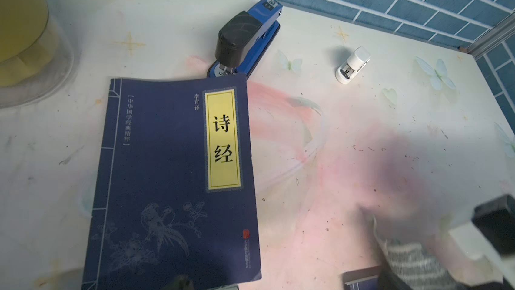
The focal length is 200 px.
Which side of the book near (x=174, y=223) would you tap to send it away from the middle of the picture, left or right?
right
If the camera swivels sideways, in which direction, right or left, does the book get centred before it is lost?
left
